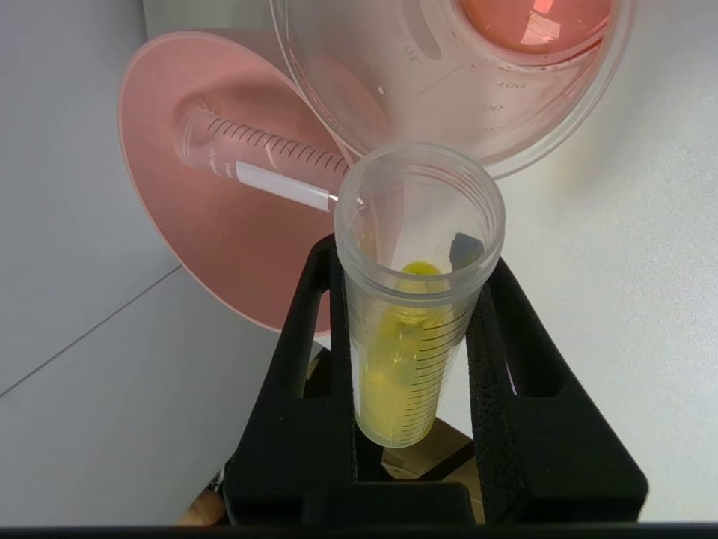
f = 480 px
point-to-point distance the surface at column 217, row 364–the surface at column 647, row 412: 46 cm
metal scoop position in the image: Not visible
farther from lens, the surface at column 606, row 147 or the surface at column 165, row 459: The surface at column 165, row 459
